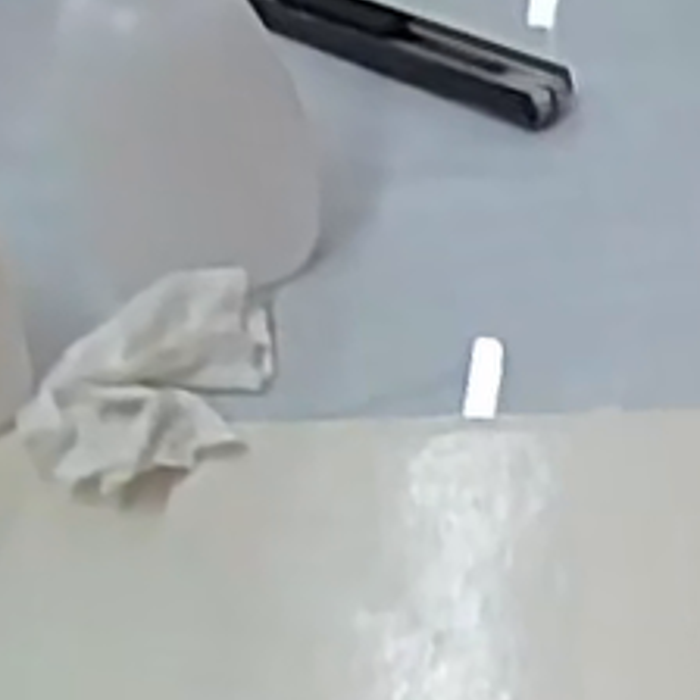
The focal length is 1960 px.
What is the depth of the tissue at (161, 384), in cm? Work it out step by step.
Opposite edges: (34, 466), (270, 318)
True span ≈ 4.9 cm
Apparent span = √((270 - 34)² + (466 - 318)²) = 279 px
Depth = focal length · true span / apparent span = 1960 · 4.9 / 279 = 34.4 cm
